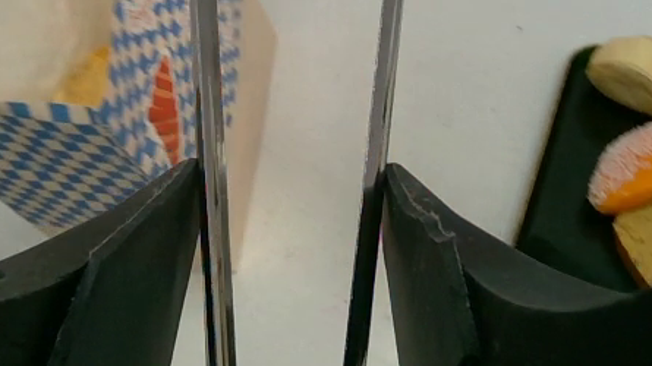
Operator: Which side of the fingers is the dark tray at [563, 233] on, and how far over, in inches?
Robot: 8.3 right
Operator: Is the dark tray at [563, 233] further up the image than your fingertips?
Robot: no
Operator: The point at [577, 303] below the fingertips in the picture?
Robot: yes
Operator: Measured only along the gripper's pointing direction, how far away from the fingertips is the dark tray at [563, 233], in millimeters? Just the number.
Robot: 140
